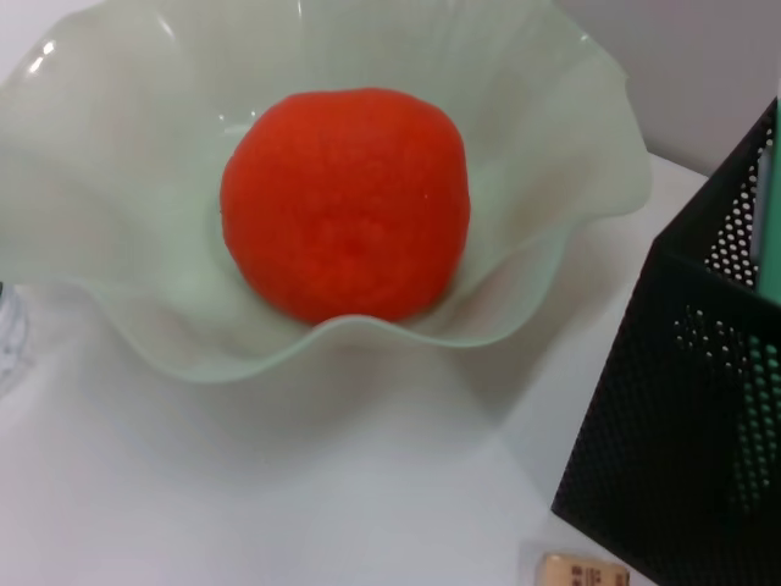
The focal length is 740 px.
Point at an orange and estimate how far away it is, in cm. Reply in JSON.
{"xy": [347, 202], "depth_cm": 22.0}
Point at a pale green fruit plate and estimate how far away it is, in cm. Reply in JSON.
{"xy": [544, 111], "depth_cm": 28.3}
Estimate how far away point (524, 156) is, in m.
0.288
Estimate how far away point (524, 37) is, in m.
0.291
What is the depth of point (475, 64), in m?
0.304
